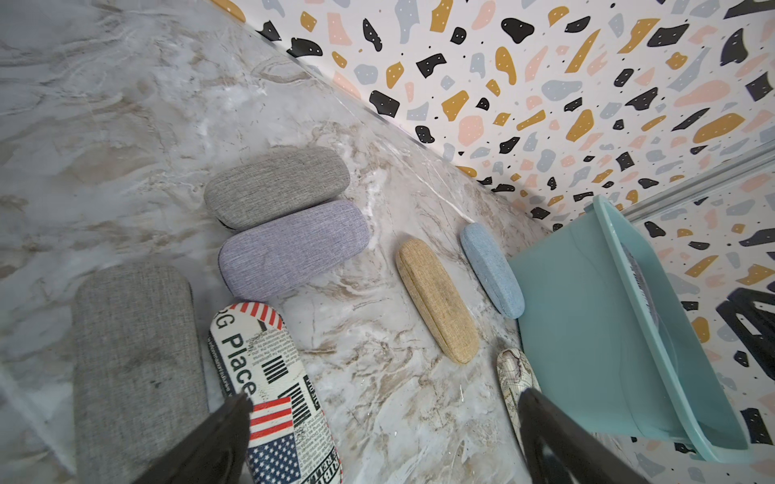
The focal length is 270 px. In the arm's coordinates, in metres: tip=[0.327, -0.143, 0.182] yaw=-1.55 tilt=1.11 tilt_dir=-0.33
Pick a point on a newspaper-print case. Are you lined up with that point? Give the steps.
Newspaper-print case: pixel (292, 451)
Spot straight below the gripper: (273, 415)
Offset right in the image ≈ 0.019 m
Offset up in the image ≈ -0.021 m
Image right, in the arm's axes = (cos(yaw), sin(yaw)) = (cos(-1.55), sin(-1.55)) = (0.021, -1.000)
Image up, in the arm's axes = (-sin(yaw), cos(yaw)) = (1.000, 0.021)
Move = offset right × image right + offset up × image up = 0.019 × (0.021, -1.000) + (-0.021) × (1.000, 0.021) = (-0.021, -0.019) m
New position = tip + move = (0.327, -0.143) + (-0.021, -0.019) = (0.306, -0.162) m
Length of the move = √((-0.021)² + (-0.019)²) = 0.028 m
Lined up (within 0.02 m)? 0.028 ≥ 0.02, so no
